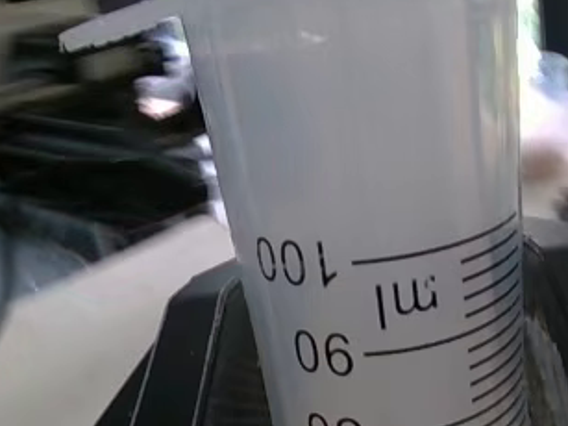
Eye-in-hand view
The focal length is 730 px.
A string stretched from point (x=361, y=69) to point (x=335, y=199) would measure thirteen millimetres.
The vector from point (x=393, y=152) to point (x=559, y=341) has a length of twenty-five millimetres.
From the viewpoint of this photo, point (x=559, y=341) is seventy-one millimetres away.
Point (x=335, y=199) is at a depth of seventy-two millimetres.
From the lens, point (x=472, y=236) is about seventy-four millimetres away.
